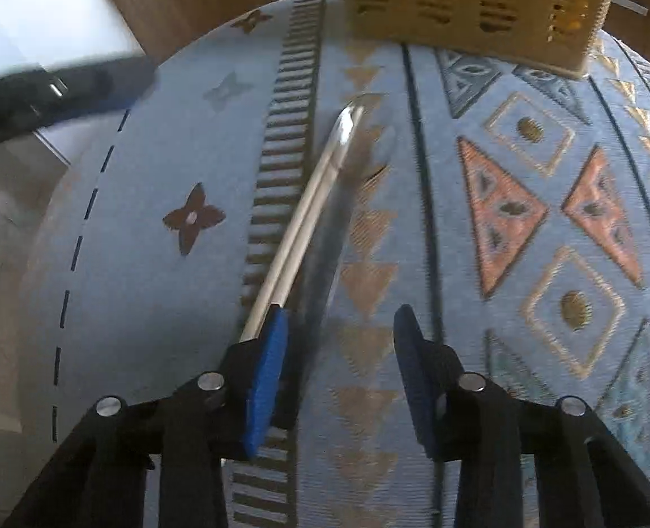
- camera range to point <66, 87>: 3 inches
- 3D distance between point <403, 471> and point <614, 218>: 6 inches
- deeper of point <441, 297> and point <450, 153>: point <450, 153>
- distance from point <450, 153> to point <289, 203>: 3 inches
- depth separation point <403, 471> to point <395, 136>: 2 inches
- camera depth of point <289, 203>: 7 inches
- point <614, 218> z distance from camera: 5 inches
